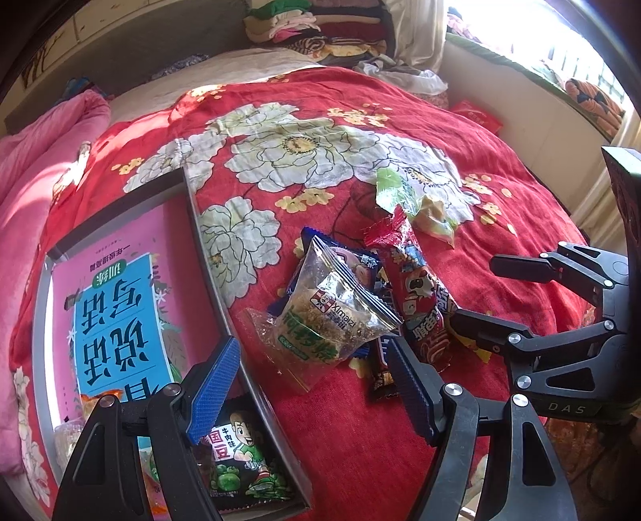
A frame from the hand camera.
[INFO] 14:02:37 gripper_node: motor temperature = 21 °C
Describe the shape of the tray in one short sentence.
The tray is rectangular.
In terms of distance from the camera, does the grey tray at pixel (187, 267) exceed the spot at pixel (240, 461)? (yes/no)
Yes.
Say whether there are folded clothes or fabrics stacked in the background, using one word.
Yes
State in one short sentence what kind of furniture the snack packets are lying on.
The snack packets are lying on a bed.
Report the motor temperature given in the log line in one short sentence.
The motor temperature is 21 °C.
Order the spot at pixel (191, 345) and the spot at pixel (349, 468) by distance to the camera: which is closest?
The spot at pixel (349, 468).
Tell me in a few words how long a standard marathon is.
About 42.2 kilometres
